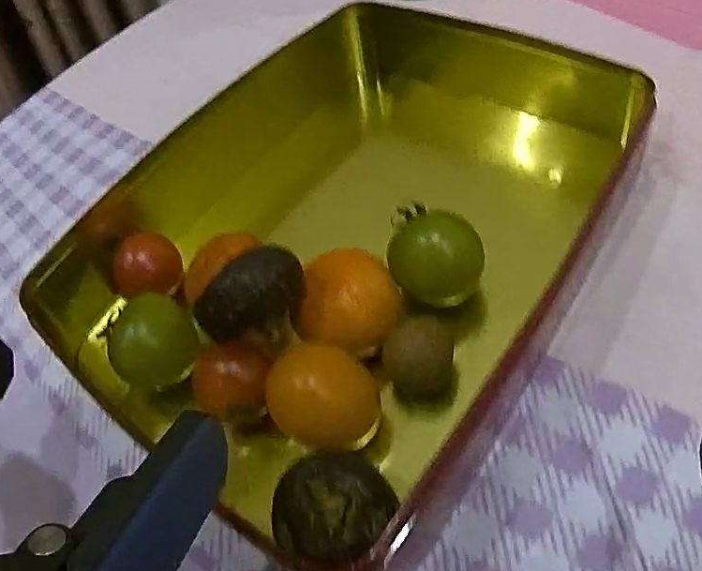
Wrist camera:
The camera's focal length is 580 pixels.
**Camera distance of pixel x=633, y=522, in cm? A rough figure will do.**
16

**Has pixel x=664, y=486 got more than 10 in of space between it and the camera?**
no

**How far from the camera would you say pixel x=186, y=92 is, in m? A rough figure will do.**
0.35

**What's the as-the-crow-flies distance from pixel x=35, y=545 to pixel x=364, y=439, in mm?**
123

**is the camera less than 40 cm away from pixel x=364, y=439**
yes

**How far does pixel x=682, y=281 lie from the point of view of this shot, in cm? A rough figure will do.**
21

